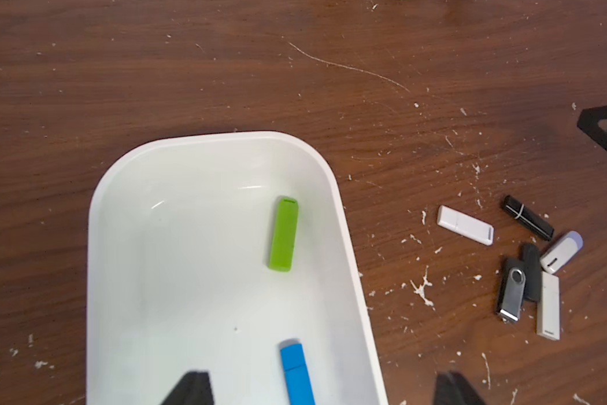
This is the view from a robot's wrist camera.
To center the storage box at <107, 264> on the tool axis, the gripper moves 15 centimeters to the left and 9 centimeters down.
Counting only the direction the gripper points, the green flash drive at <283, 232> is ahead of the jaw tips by 20 centimeters.
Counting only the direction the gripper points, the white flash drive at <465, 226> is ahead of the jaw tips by 24 centimeters.
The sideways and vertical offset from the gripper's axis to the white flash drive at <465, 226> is 14 centimeters to the right and 14 centimeters down.
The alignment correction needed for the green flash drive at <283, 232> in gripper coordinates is 3 centimeters to the left and 12 centimeters down.
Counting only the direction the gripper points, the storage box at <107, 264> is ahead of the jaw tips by 14 centimeters.
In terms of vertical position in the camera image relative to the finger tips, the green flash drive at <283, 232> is further up.
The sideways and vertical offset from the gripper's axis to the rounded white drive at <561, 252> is 24 centimeters to the right and 18 centimeters down.
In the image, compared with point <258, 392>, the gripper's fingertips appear higher.
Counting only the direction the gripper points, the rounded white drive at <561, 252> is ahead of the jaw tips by 25 centimeters.
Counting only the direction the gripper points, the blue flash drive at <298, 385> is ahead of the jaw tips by 12 centimeters.
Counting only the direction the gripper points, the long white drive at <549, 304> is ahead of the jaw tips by 20 centimeters.
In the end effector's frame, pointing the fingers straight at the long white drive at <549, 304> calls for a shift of 21 centimeters to the right and 20 centimeters down.
